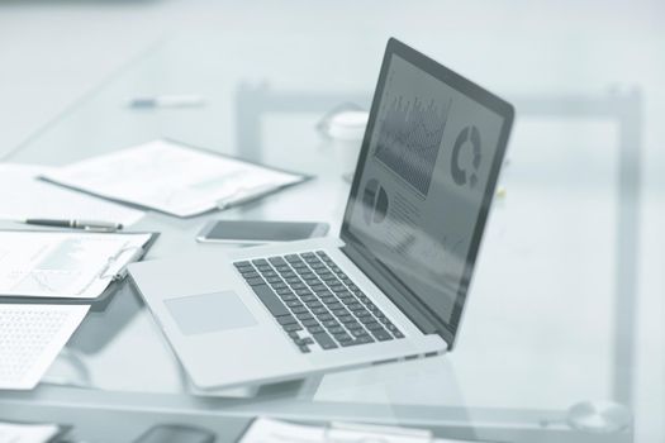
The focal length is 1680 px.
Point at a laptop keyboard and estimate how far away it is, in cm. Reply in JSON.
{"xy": [316, 301], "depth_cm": 162.2}
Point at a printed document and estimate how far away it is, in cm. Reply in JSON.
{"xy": [171, 179], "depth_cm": 202.1}
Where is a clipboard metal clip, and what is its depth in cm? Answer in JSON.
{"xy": [117, 260], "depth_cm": 175.2}
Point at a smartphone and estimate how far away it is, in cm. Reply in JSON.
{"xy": [260, 232], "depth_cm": 183.7}
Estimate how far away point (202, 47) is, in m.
2.627
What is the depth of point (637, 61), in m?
2.445
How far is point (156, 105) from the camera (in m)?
2.312
